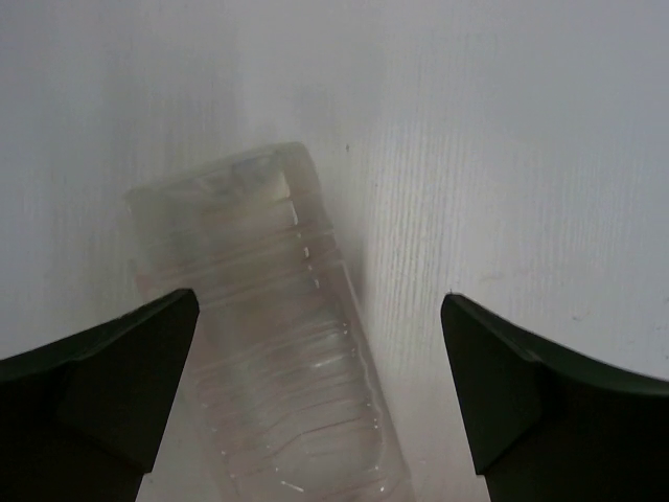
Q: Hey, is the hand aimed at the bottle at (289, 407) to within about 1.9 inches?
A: No
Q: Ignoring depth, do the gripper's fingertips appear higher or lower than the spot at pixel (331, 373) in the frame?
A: Higher
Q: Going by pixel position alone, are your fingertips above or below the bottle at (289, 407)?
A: Above
